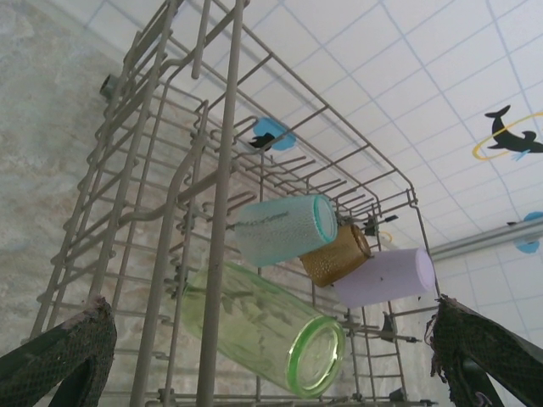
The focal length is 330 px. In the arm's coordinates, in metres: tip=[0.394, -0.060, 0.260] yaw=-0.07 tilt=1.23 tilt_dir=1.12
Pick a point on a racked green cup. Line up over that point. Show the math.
Racked green cup: pixel (254, 322)
Spot straight below the gripper: (22, 382)
Gap right in the image ≈ 0.115 m
Gap up in the image ≈ 0.042 m
Image right, in the arm's axes = (cos(yaw), sin(yaw)) = (cos(-0.07), sin(-0.07)) = (0.998, -0.070)
Image up, in the arm's axes = (-sin(yaw), cos(yaw)) = (0.070, 0.998)
Move = gap right × image right + gap up × image up = 0.115 × (0.998, -0.070) + 0.042 × (0.070, 0.998) = (0.118, 0.034) m
Goal = tip + move = (0.394, -0.060) + (0.118, 0.034) = (0.512, -0.026) m
Length of the move = √(0.118² + 0.034²) = 0.123 m
Lined up already (within 0.02 m)? 0.123 ≥ 0.02, so no
